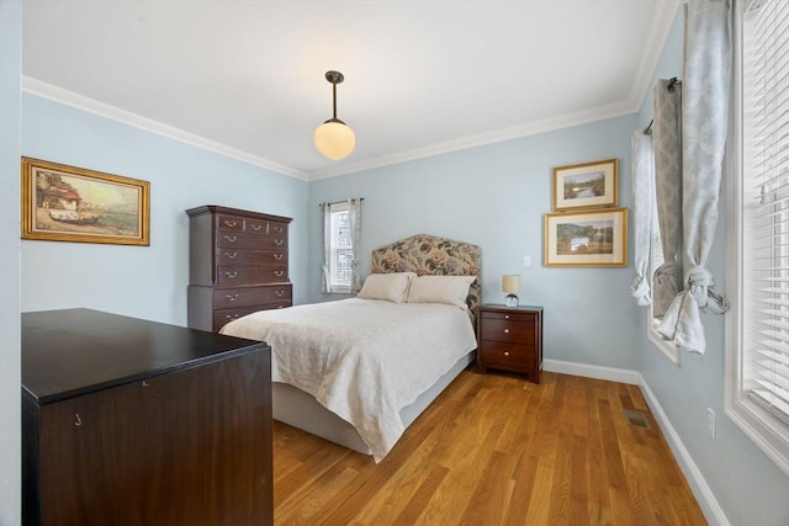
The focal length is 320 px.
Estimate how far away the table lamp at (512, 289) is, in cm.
313.3
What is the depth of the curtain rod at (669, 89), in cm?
152.2
